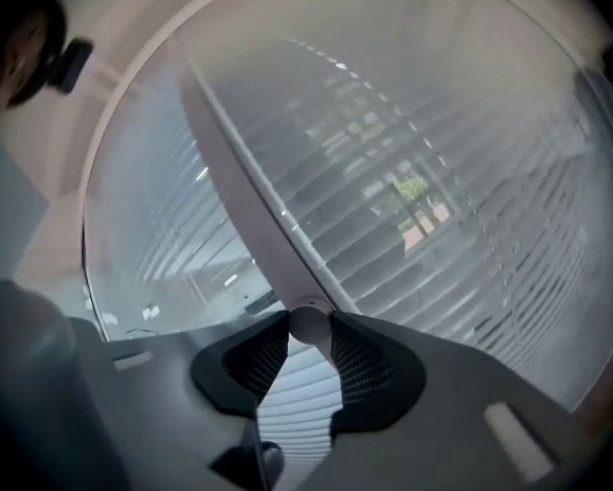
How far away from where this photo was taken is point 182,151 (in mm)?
158

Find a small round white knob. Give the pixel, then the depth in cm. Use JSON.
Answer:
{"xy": [308, 323], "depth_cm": 10.2}

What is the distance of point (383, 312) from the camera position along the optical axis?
123mm

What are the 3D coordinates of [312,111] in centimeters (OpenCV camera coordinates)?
(0.5, -12.1, 11.9)

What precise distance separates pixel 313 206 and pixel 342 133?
6.9cm

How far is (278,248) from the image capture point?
11.3cm

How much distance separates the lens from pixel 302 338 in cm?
10.4

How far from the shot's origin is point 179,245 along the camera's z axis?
170 millimetres

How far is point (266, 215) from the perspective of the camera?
11.3 cm

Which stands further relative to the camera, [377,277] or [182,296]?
[182,296]

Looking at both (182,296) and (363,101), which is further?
(182,296)

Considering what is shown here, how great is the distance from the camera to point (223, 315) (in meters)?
0.17

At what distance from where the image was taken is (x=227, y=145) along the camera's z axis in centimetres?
11.5

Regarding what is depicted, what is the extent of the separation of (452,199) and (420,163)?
0.04 metres

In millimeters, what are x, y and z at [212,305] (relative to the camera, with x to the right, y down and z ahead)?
(-112, 72, 170)

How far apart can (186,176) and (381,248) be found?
0.732 feet

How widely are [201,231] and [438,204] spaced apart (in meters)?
0.23
